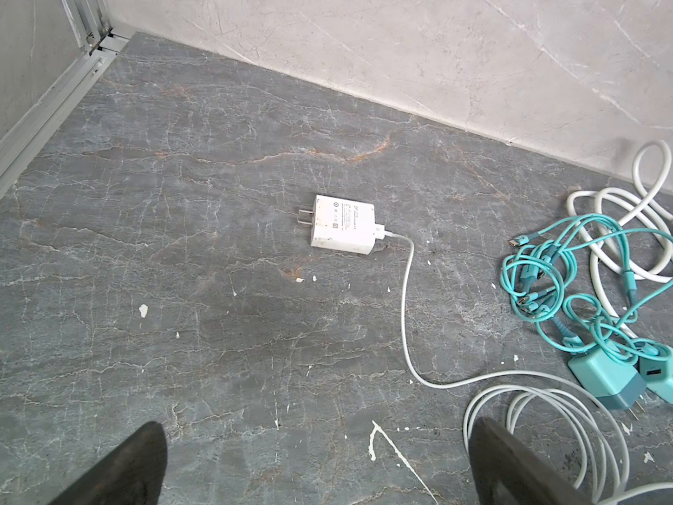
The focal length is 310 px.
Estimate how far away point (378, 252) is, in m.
0.317
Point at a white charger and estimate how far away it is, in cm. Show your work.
Pixel: (342, 219)
Edges: (337, 249), (345, 199)
Apparent span = √((345 − 337)² + (249 − 199)²) = 51 px
Physical span ≈ 4.8 cm
Depth = focal length × physical span ÷ apparent span = 310 × 4.8 ÷ 51 = 29.2 cm
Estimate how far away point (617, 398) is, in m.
0.269
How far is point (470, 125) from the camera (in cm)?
46.5
